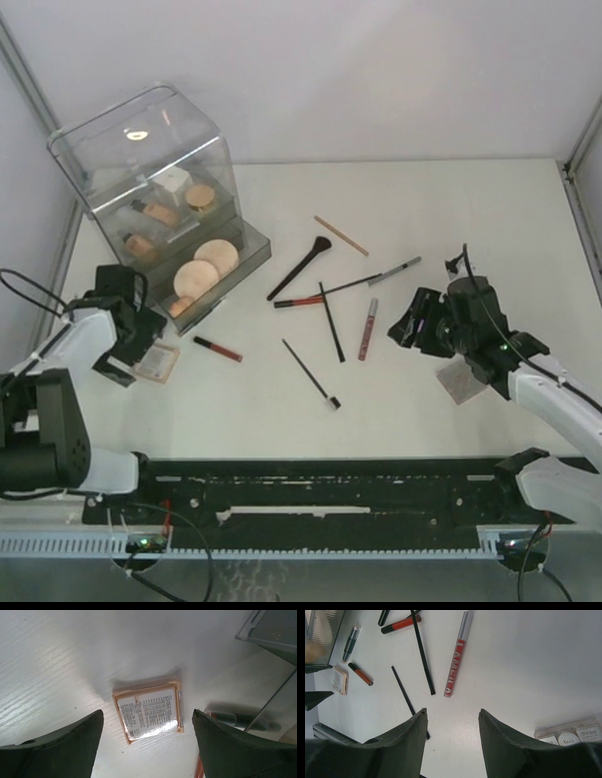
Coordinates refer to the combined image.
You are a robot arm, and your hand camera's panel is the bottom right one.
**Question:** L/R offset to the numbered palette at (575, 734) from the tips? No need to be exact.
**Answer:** 14 cm right, roughly.

